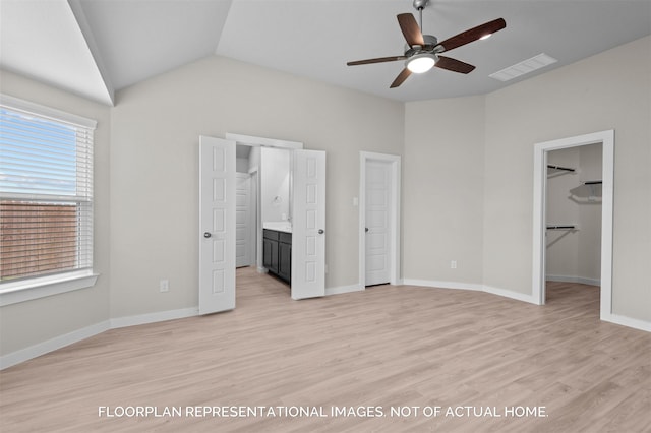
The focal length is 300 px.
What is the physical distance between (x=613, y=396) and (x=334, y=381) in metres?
1.87

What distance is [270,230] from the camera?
19.1 feet

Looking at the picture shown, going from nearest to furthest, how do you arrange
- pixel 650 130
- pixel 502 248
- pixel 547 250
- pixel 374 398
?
pixel 374 398, pixel 650 130, pixel 502 248, pixel 547 250

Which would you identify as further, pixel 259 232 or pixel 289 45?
pixel 259 232

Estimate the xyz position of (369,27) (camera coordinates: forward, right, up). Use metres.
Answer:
(3.13, 0.46, 1.94)

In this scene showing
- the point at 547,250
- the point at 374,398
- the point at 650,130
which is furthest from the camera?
the point at 547,250

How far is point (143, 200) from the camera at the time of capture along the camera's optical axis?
3.31 m

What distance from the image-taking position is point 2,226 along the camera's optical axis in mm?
2381

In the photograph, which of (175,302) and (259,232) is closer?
(175,302)

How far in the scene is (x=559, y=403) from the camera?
1.96 m

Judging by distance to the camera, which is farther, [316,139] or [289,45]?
[316,139]

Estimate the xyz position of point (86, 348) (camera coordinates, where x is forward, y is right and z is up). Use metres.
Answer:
(2.72, -2.14, -1.18)

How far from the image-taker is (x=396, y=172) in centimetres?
514

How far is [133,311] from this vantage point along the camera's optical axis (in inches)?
129

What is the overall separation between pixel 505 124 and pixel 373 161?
203cm

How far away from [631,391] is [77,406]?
12.0ft

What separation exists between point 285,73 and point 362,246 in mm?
2784

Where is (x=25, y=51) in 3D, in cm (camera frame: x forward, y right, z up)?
(213, -210, 116)

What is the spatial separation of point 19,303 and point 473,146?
574 centimetres

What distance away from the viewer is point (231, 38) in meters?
3.38

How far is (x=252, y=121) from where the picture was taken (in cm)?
398

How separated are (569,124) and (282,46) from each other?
372 centimetres

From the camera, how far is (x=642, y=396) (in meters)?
2.03
